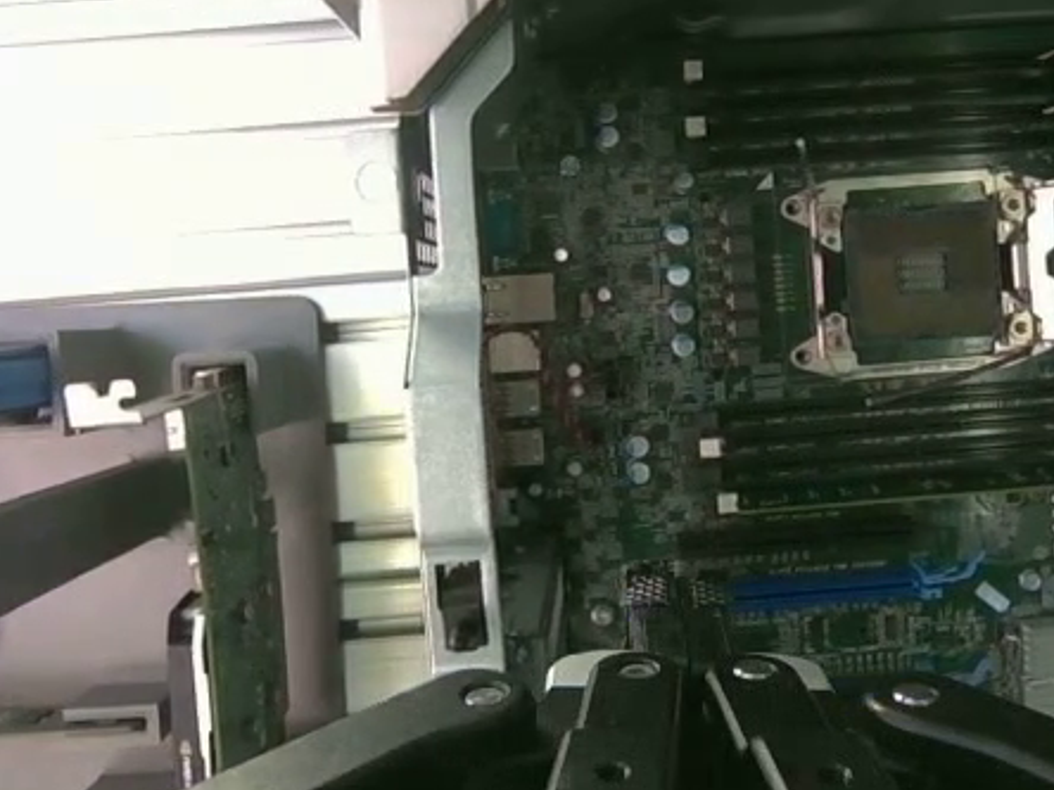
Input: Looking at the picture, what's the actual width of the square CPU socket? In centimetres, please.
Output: 5.8 cm
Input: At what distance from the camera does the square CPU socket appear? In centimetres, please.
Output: 35.0 cm
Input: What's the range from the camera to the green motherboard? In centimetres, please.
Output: 35.6 cm
